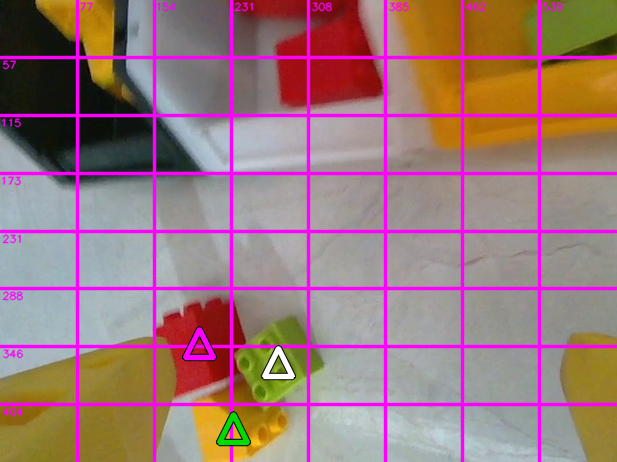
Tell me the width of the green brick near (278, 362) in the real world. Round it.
I'd estimate 0.04 m.
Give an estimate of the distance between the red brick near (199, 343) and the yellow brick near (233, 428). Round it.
0.04 m
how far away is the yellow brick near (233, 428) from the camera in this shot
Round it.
Close to 0.21 m.
